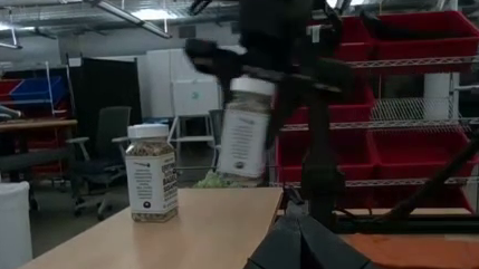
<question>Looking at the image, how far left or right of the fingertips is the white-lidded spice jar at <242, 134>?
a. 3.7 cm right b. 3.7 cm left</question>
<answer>b.</answer>
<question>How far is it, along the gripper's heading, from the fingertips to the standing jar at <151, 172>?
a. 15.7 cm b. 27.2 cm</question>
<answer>b.</answer>
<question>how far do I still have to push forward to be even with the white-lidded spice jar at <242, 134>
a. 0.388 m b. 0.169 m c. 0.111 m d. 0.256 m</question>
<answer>d.</answer>
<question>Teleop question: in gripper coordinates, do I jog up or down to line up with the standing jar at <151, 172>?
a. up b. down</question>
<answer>b.</answer>
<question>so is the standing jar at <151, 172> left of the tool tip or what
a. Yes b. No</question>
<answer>a.</answer>
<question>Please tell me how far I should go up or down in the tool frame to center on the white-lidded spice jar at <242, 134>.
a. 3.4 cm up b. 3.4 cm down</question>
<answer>b.</answer>
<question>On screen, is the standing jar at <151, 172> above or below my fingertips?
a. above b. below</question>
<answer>a.</answer>
